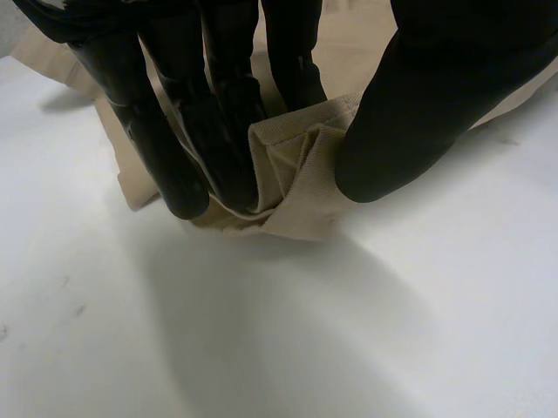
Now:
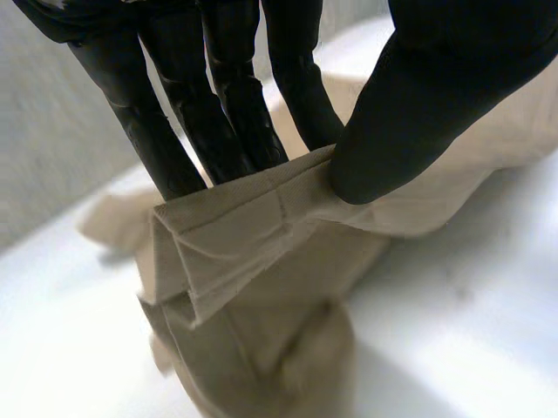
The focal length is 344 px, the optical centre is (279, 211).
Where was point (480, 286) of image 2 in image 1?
[528, 132]
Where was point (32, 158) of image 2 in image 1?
out of view
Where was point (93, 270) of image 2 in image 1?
[37, 116]
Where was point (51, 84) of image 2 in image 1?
out of view
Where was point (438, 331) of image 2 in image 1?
[480, 170]
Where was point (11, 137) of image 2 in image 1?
out of view
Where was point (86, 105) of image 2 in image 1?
out of view
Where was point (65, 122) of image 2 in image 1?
out of view
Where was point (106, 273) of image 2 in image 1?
[55, 118]
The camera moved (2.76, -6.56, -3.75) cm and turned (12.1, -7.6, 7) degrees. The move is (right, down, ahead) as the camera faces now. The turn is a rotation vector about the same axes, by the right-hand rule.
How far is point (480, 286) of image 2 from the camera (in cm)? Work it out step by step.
Match in image 1: (528, 132)
Lens distortion: small
Without the rotation = (528, 132) rotated by (-12.1, 7.6, -7) degrees = (585, 167)
Parallax in y = 167 - 286 = -119 px
Pixels from centre = 167 - 211 = -44 px
Depth = (focal length * move down - pixels from centre * move ahead) / parallax = (344 * (-6.56) - (-44) * (-3.75)) / (-119) = (-2256.64 - 165) / (-119) = -2421.64 / (-119) = 20.3 cm
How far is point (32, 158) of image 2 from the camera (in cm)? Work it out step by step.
Match in image 1: out of view, so can't triangulate
Depth: about 61.6 cm
